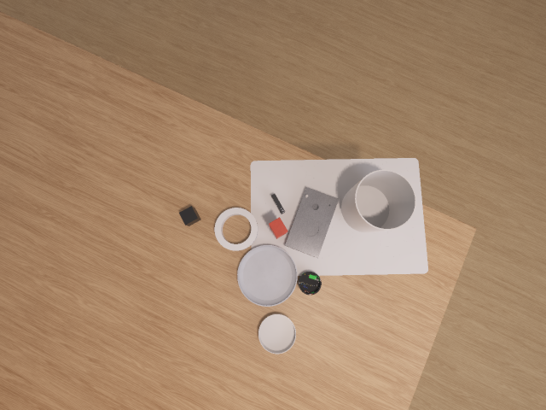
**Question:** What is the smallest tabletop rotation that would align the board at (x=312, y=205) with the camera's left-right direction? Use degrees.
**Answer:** 69 deg

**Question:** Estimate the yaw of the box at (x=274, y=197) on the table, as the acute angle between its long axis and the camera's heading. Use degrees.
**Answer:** 28 deg

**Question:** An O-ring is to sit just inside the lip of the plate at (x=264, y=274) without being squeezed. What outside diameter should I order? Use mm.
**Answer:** 144 mm

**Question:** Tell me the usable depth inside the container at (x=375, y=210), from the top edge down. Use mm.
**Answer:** 140 mm

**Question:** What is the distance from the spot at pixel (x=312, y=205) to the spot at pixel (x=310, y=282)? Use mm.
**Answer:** 195 mm

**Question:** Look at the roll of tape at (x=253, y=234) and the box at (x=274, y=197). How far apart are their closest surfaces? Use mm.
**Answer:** 65 mm

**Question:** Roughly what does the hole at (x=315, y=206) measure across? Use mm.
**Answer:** 17 mm

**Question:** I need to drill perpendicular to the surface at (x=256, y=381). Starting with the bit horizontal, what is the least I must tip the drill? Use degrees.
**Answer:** 90 deg

